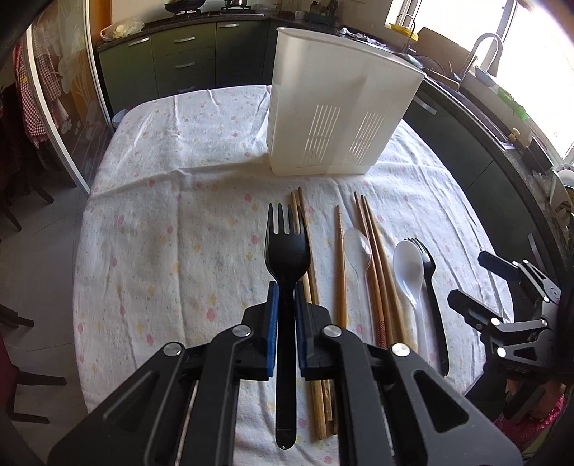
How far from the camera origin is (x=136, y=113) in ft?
0.959

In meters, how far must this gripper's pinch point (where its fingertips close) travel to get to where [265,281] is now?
0.057

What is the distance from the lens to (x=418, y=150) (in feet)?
1.144

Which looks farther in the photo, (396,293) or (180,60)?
(180,60)

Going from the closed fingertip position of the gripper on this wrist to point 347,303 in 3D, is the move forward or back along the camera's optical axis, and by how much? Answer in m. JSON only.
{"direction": "forward", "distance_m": 0.055}

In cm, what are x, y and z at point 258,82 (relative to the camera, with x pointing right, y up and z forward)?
(-22.7, 131.7, 156.7)

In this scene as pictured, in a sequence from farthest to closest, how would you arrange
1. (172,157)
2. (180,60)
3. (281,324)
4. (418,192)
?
(180,60) → (418,192) → (172,157) → (281,324)

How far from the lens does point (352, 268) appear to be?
0.667 feet

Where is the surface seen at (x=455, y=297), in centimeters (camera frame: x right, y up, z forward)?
(13.9, -5.1, 13.6)

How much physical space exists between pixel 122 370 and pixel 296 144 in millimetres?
268

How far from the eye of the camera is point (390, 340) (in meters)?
0.168

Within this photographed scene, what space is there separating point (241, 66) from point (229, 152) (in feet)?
5.547

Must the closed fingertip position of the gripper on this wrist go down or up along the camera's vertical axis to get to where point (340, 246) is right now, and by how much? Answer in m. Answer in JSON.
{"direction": "up", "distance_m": 0.024}

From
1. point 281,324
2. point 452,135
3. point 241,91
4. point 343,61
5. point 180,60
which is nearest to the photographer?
point 281,324

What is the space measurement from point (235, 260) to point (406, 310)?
6.87 inches

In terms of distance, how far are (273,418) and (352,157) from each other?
0.272 metres

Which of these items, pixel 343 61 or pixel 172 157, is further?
pixel 172 157

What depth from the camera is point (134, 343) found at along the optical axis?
13.6 centimetres

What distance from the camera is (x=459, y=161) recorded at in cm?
50.0

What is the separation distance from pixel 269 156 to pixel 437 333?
27.5cm

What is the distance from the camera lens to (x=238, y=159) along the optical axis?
0.824 ft

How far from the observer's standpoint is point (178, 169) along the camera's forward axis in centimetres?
23.1

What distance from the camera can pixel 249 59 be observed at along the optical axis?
1329 millimetres

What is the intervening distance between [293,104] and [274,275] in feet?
0.463

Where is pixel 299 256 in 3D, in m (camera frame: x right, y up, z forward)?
(0.008, -0.013, 0.127)

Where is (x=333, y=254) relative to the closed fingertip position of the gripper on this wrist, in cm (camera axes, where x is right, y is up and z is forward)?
(4.6, 1.6, 7.8)

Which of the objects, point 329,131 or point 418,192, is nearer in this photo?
point 329,131
